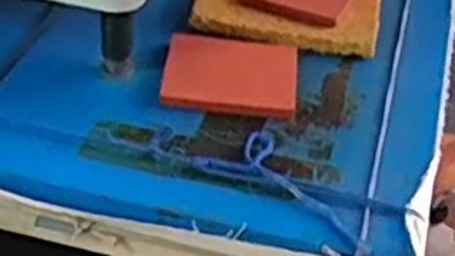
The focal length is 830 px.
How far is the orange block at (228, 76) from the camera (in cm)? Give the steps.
Endpoints: (163, 68), (296, 85)
Physical size ≈ 9.3 cm
Size in pixels = √((296 − 163)² + (85 − 68)²) = 134 px
Distance = focal length × physical size ÷ size in pixels = 830 × 9.3 ÷ 134 = 57.6 cm
